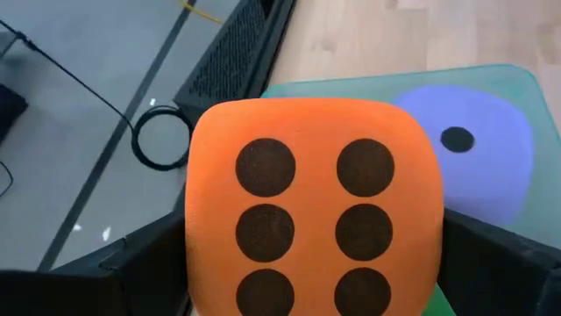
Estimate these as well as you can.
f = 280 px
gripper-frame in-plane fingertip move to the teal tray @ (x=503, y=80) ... 184 mm right and 38 mm up
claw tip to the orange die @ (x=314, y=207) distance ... 33 mm
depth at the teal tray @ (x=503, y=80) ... 248 mm
